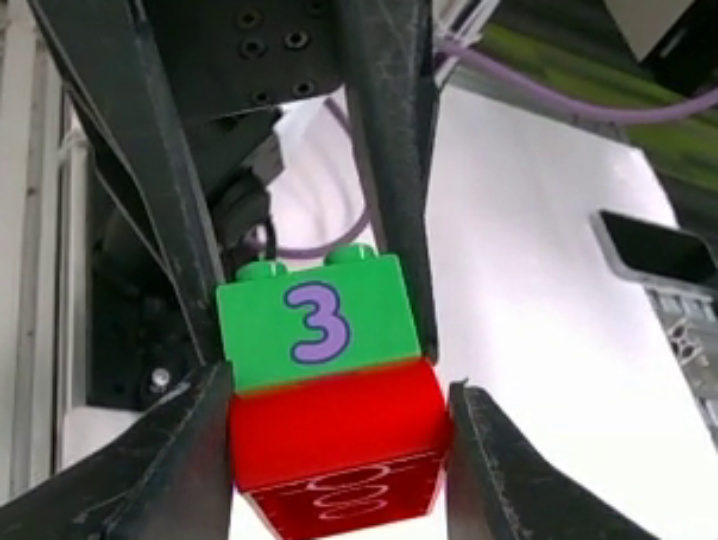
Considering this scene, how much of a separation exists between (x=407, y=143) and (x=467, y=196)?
630 mm

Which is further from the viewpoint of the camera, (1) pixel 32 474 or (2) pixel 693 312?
(2) pixel 693 312

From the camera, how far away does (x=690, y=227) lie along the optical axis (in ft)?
9.897

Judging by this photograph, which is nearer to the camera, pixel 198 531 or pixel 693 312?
pixel 198 531

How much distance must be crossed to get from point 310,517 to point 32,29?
617mm

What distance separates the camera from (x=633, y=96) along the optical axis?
11.385 feet

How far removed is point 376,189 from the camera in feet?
0.566

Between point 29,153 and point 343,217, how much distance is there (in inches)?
8.69

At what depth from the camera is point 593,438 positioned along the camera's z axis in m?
0.675

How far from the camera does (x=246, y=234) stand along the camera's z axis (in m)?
0.477

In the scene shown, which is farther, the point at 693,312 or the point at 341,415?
the point at 693,312

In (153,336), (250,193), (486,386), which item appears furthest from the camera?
(486,386)

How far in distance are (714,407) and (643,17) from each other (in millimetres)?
3280

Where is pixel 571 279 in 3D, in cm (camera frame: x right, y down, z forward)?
(18.1, 0.8, 79.2)

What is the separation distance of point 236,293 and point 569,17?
3714 millimetres

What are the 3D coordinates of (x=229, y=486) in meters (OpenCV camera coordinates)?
(-0.019, 0.032, 0.139)

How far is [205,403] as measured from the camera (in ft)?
0.427

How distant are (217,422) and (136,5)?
3.20 inches

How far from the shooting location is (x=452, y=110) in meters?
0.872

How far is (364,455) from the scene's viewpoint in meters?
0.133

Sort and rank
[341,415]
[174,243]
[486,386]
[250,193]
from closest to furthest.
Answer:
[341,415] → [174,243] → [250,193] → [486,386]

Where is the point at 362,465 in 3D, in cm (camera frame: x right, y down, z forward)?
(0.1, 2.8, 13.4)

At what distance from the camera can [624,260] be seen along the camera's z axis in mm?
836
